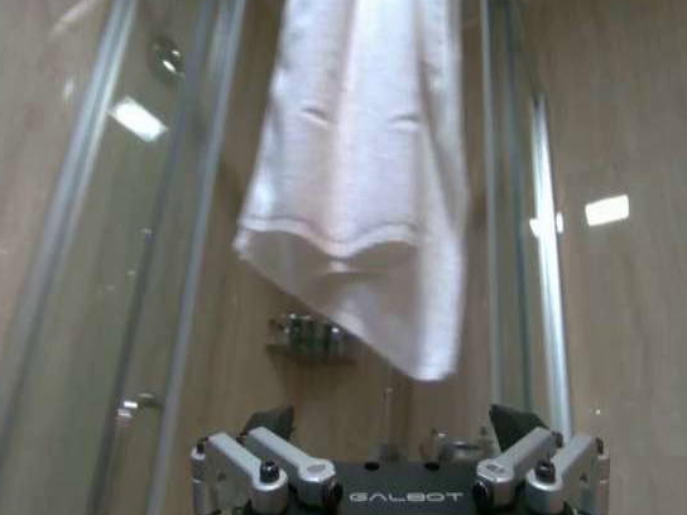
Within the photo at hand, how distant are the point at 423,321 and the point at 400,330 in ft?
0.10

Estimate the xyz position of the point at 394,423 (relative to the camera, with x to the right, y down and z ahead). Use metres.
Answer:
(0.156, 0.378, 1.217)

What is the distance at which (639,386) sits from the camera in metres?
0.89

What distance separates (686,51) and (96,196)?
1487mm

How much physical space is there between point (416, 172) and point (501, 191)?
390mm

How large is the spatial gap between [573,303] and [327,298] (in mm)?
804

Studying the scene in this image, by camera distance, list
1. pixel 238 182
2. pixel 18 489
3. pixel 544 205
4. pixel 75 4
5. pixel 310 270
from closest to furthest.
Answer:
pixel 310 270 → pixel 18 489 → pixel 75 4 → pixel 544 205 → pixel 238 182

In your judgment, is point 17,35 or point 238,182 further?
point 238,182

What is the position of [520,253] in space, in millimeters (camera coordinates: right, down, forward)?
(348, -6, 781)

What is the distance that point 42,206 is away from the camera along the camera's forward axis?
34.77 inches

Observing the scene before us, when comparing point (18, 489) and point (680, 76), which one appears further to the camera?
point (680, 76)

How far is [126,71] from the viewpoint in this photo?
104.1 cm

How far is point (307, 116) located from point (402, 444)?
0.87 m

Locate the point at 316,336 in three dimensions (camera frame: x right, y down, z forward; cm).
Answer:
(-9.0, 20.2, 138.8)

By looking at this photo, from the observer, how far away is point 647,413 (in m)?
0.87

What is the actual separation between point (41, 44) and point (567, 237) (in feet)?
4.30

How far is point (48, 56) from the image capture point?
0.94 meters

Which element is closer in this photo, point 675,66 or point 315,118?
point 315,118

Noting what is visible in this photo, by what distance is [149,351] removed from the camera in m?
0.59

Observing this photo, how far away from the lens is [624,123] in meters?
1.09

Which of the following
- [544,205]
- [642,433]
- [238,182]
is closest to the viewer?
[642,433]

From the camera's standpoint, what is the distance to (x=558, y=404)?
965 millimetres

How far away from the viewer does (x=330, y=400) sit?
1392 mm
